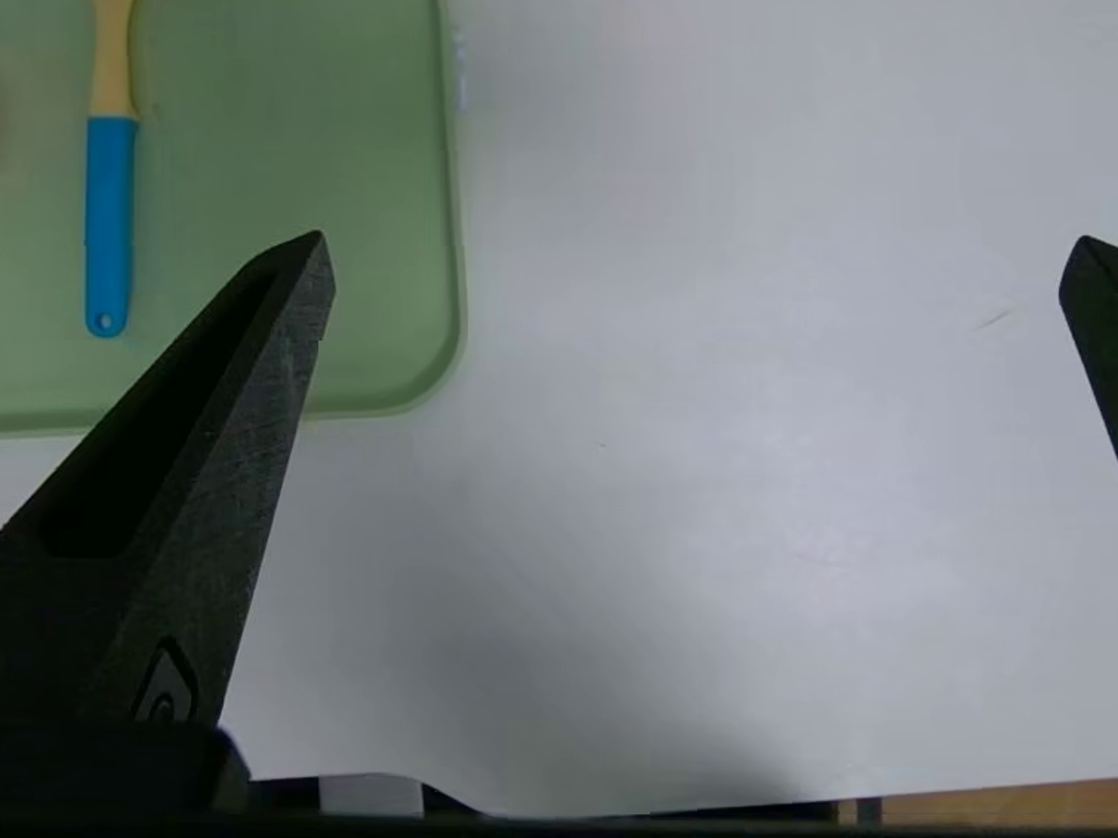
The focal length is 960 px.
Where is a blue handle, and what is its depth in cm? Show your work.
Pixel: (111, 129)
Endpoints: (105, 337), (112, 118)
Size in pixels = √((112 − 105)² + (337 − 118)²) = 219 px
True size ≈ 7.7 cm
Distance = focal length × true size / size in pixels = 960 × 7.7 / 219 = 33.8 cm
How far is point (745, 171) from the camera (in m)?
0.361
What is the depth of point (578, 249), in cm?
36.1
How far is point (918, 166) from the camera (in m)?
0.364
